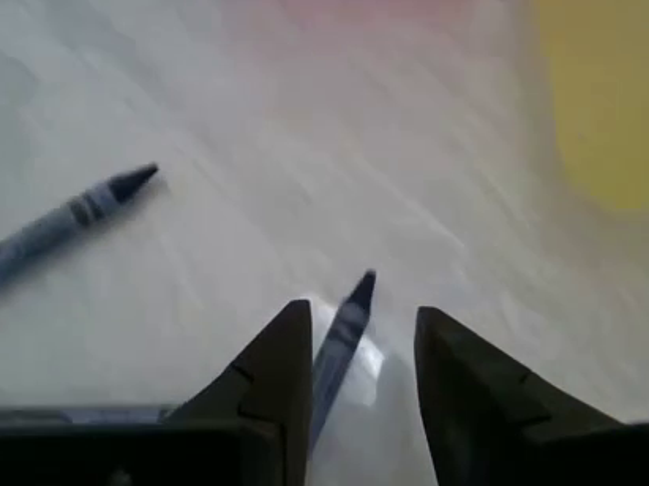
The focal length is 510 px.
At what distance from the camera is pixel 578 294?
0.126 m

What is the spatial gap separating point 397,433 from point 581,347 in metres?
0.048

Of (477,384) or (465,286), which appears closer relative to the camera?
(477,384)

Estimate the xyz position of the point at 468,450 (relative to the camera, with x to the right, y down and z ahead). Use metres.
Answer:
(0.021, 0.030, 0.075)

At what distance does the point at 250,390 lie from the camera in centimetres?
6.7

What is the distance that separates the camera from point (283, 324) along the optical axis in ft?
0.300

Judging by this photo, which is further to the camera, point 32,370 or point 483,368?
point 32,370

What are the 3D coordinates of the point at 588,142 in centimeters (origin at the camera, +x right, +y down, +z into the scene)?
(7.6, -2.9, 14.8)

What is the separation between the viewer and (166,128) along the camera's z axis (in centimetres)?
15.3

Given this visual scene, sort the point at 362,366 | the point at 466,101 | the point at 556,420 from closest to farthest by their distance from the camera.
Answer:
the point at 556,420 < the point at 362,366 < the point at 466,101

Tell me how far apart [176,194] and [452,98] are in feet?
0.284

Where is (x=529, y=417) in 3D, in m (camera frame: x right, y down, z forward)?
(0.025, 0.021, 0.062)

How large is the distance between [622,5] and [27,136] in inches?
7.83

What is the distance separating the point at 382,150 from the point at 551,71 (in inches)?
2.42

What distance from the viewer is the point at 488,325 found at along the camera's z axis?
124 millimetres

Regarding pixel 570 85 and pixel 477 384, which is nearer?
pixel 477 384

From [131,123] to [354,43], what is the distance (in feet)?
0.247

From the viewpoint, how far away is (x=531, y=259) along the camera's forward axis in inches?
5.16

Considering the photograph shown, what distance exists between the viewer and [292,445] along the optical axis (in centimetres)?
7.1

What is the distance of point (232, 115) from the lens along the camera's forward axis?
15.4cm

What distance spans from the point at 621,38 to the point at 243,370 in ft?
0.546

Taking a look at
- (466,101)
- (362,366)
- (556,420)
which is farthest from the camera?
(466,101)

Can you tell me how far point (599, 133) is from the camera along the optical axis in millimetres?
150
